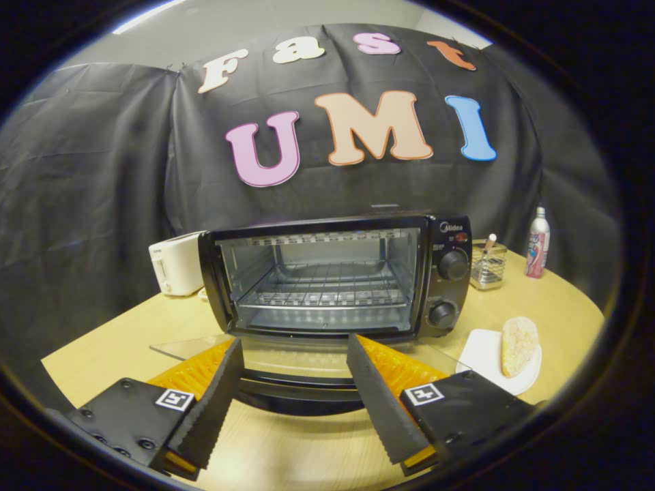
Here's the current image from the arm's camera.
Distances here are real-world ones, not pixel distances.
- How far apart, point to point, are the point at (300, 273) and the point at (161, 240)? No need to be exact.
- 70 cm
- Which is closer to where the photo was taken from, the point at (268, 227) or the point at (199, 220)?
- The point at (268, 227)
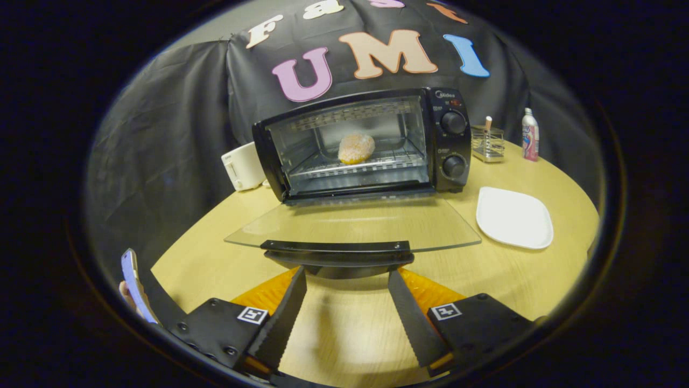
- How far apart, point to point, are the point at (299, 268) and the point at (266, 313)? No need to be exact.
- 7 cm
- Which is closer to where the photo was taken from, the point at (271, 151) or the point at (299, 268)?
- The point at (299, 268)
